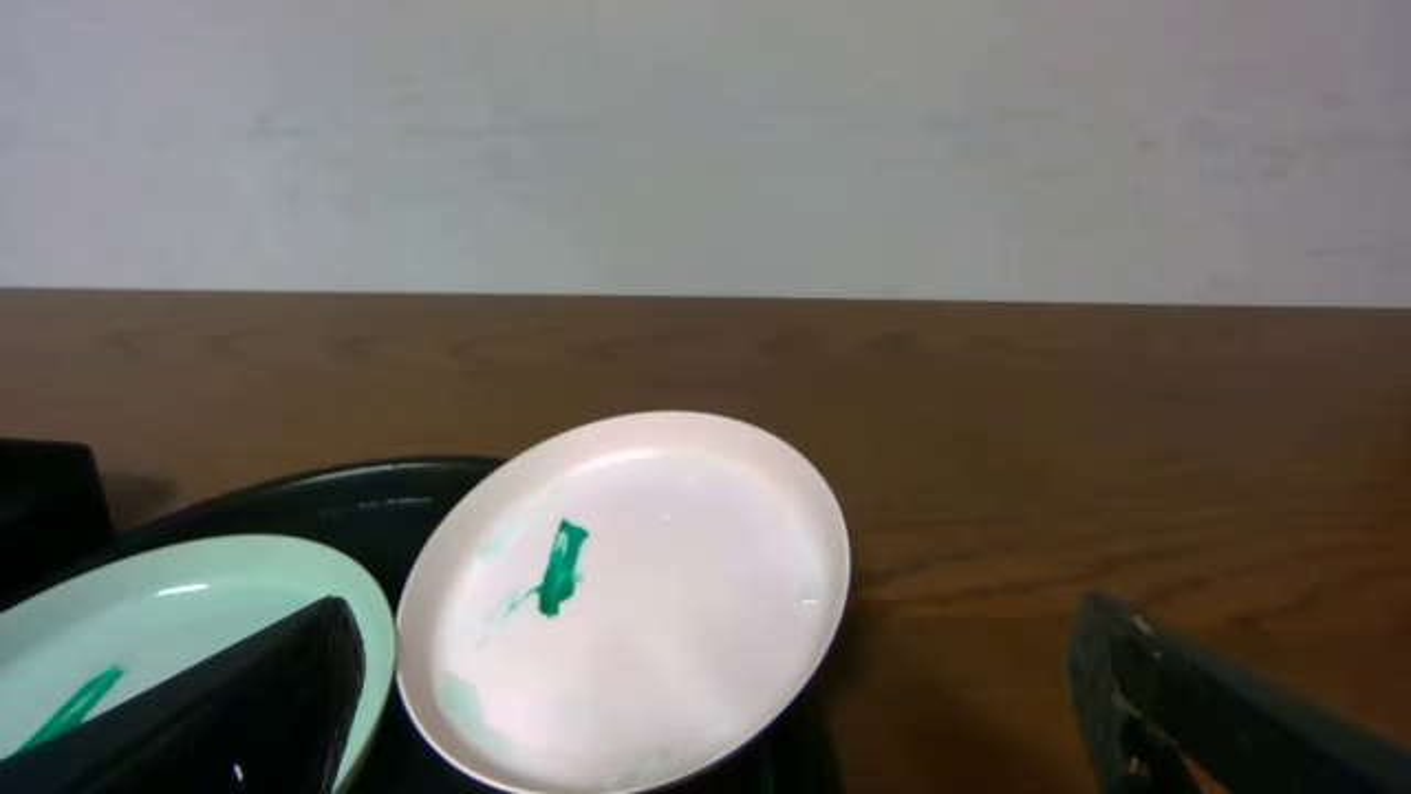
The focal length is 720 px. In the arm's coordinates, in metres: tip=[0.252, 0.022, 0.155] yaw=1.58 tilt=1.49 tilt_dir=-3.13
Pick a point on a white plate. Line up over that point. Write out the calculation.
White plate: pixel (600, 698)
Spot straight below the gripper: below the picture
Gap right in the picture ≈ -0.042 m
Gap up in the picture ≈ 0.106 m
Picture right, in the arm's axes = (cos(yaw), sin(yaw)) = (cos(1.58), sin(1.58)) = (-0.009, 1.000)
Picture up, in the arm's axes = (-sin(yaw), cos(yaw)) = (-1.000, -0.009)
Move = gap right × picture right + gap up × picture up = -0.042 × (-0.009, 1.000) + 0.106 × (-1.000, -0.009) = (-0.106, -0.043) m
Target = tip + move = (0.252, 0.022) + (-0.106, -0.043) = (0.146, -0.021) m
Distance to move = √((-0.106)² + (-0.043)²) = 0.114 m
Lined up before moving (within 0.02 m)? 0.114 ≥ 0.02, so no
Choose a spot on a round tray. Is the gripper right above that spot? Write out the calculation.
Round tray: pixel (369, 508)
Spot straight below the gripper: below the picture
Gap right in the picture ≈ -0.175 m
Gap up in the picture ≈ 0.223 m
Picture right, in the arm's axes = (cos(yaw), sin(yaw)) = (cos(1.58), sin(1.58)) = (-0.009, 1.000)
Picture up, in the arm's axes = (-sin(yaw), cos(yaw)) = (-1.000, -0.009)
Move = gap right × picture right + gap up × picture up = -0.175 × (-0.009, 1.000) + 0.223 × (-1.000, -0.009) = (-0.221, -0.177) m
Target = tip + move = (0.252, 0.022) + (-0.221, -0.177) = (0.031, -0.155) m
Distance to move = √((-0.221)² + (-0.177)²) = 0.283 m
Lined up (within 0.02 m)? 0.283 ≥ 0.02, so no
